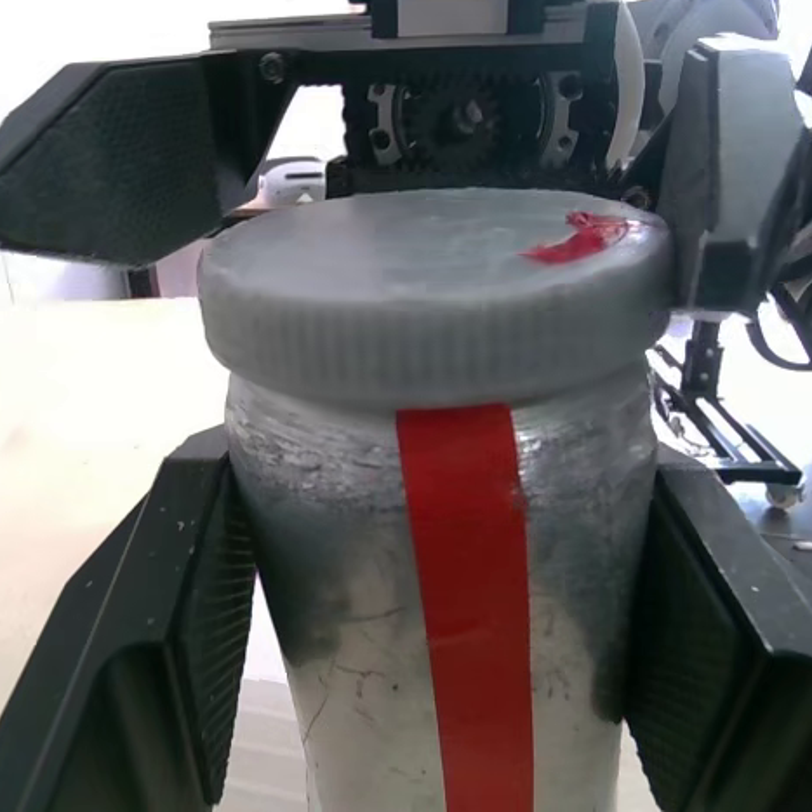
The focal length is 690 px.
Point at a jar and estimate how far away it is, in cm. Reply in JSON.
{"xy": [440, 567], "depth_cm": 6.3}
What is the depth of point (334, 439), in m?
0.062
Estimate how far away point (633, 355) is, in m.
0.062
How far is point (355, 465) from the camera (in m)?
0.061
